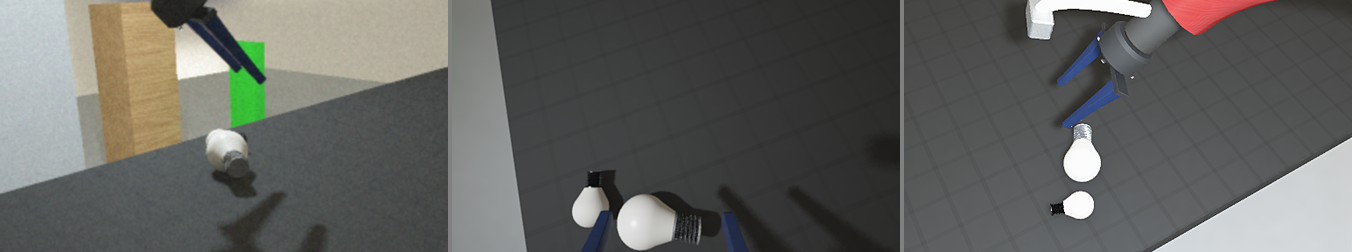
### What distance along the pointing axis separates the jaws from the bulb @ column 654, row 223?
It's 4.5 cm.

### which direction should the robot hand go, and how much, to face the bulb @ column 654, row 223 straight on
1.5 cm to the left and 6.3 cm down.

